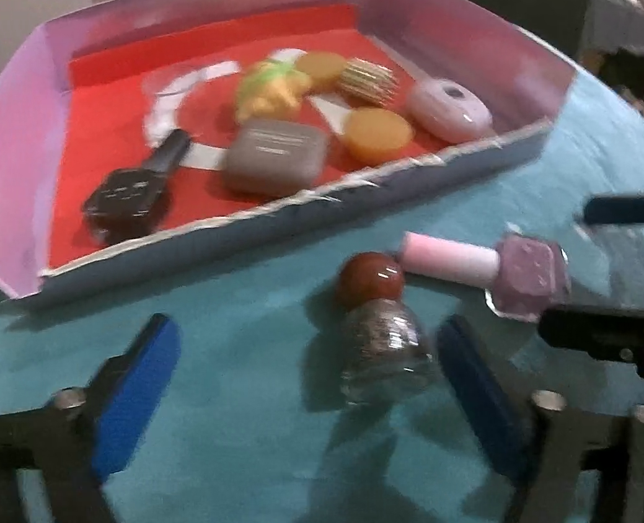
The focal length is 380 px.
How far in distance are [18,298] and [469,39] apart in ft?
1.038

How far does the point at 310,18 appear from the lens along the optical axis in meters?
0.283

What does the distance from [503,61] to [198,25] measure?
0.781 feet

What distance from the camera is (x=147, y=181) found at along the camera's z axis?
0.512 ft

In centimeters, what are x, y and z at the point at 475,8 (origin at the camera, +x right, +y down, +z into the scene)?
(11.4, -17.8, 21.6)

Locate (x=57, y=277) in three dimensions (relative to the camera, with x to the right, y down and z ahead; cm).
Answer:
(-9.2, 0.8, 11.1)

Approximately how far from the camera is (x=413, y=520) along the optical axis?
0.350 feet

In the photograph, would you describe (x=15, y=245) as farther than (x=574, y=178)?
No

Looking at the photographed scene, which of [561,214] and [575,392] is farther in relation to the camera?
[561,214]

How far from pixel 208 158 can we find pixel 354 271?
0.112 metres

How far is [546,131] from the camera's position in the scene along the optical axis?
182 millimetres

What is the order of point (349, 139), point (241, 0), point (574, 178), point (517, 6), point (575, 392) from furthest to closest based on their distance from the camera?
1. point (517, 6)
2. point (241, 0)
3. point (574, 178)
4. point (349, 139)
5. point (575, 392)

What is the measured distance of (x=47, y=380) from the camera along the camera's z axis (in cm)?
12.3

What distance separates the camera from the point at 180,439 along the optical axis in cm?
11.9

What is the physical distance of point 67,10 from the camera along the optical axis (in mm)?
805

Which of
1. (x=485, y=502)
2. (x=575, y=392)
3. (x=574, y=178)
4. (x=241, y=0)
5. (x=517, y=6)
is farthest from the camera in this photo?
(x=517, y=6)

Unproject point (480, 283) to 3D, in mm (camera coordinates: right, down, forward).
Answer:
(66, 10, 150)

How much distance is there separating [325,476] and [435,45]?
31.1 cm

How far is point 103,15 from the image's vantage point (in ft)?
0.703

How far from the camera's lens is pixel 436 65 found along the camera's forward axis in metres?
0.281

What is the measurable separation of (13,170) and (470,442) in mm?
244

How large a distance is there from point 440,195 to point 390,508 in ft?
0.495

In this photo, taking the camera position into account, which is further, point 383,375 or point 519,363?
point 519,363
